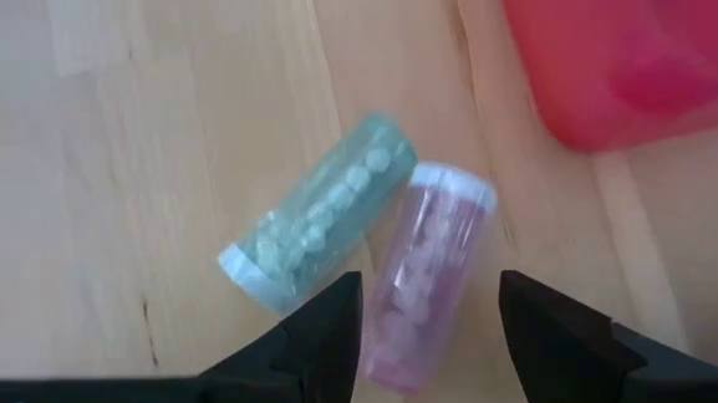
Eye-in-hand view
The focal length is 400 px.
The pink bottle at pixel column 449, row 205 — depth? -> It's 11.4 cm away.
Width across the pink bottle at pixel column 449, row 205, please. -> 2.2 cm wide.
